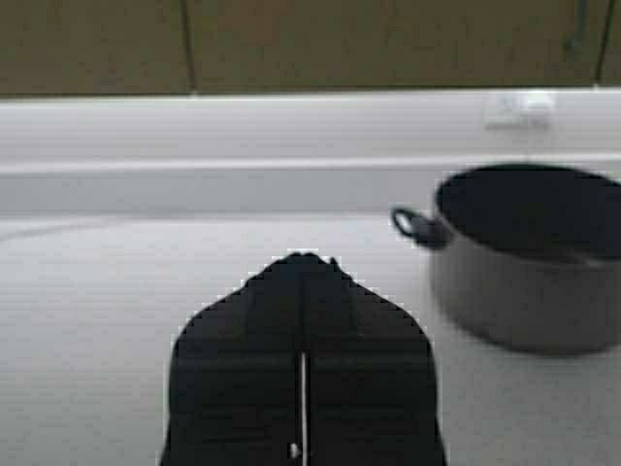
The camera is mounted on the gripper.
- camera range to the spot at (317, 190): 104.7 cm.
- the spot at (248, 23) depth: 63.8 cm.
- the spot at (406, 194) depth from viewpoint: 105.6 cm.
